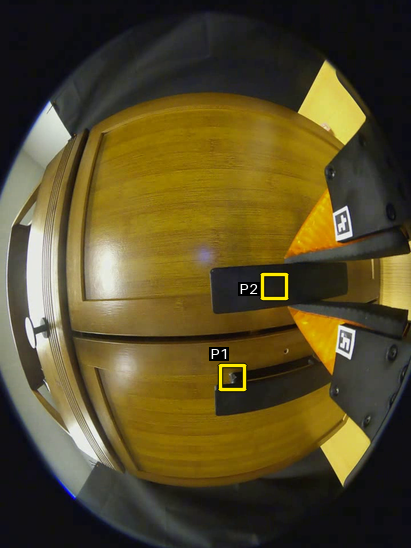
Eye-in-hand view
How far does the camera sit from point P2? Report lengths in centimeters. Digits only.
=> 10.8
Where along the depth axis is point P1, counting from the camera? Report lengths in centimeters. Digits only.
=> 13.4
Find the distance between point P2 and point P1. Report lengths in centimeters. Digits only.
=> 8.7
